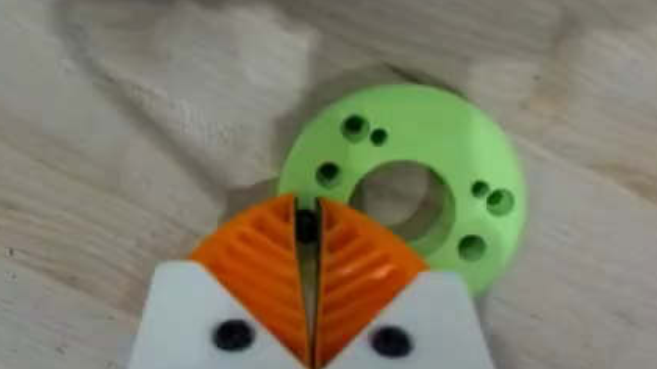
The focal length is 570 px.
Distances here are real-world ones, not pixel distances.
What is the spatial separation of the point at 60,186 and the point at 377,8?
0.138m

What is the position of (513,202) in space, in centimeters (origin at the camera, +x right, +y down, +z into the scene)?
(6.4, 0.6, 20.4)

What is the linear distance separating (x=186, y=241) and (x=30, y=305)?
0.236 ft

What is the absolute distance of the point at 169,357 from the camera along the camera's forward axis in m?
0.136

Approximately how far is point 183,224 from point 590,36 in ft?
0.546

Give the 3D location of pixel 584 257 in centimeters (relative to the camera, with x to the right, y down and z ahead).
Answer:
(10.1, 2.9, 23.2)

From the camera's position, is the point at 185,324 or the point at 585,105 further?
the point at 585,105

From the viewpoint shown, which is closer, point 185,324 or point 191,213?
point 185,324

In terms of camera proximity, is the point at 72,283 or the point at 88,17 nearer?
the point at 88,17

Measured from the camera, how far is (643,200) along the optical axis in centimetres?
22.7

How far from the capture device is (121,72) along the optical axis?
0.680 ft

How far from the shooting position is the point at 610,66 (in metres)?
0.213

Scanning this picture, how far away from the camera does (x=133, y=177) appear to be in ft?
0.713

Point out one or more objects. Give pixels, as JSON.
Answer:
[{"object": "small dark screw", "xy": [307, 227]}, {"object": "flat green ring disc", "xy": [410, 199]}]

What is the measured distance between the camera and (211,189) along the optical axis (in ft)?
0.721

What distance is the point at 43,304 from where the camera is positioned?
0.753 feet

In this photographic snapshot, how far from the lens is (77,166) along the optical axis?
216 millimetres

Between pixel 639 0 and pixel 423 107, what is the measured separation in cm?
8.8
